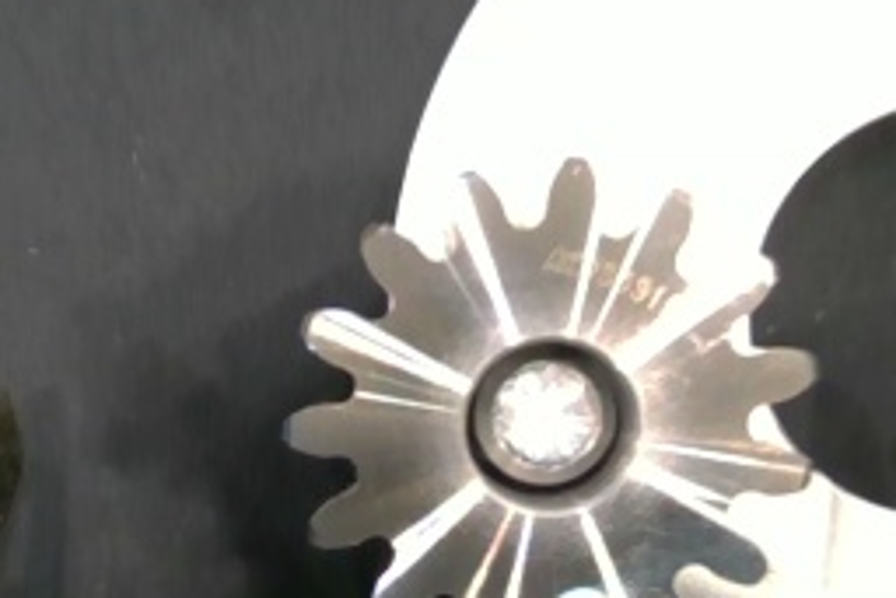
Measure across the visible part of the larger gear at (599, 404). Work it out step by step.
Actual size ≈ 4.3 cm
Edges: (356, 464), (801, 356)
Size in the image = sqrt((801 - 356)^2 + (464 - 356)^2) = 458 px
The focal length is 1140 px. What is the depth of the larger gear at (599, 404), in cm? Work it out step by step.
Distance = focal length * actual size / size in the image = 1140 * 4.3 / 458 = 10.7 cm
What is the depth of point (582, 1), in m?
0.13
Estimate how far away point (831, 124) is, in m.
0.14
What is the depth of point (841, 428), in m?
0.14
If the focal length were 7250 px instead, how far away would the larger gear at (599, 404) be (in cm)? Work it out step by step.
Distance = focal length * actual size / size in the image = 7250 * 4.3 / 458 = 68.1 cm
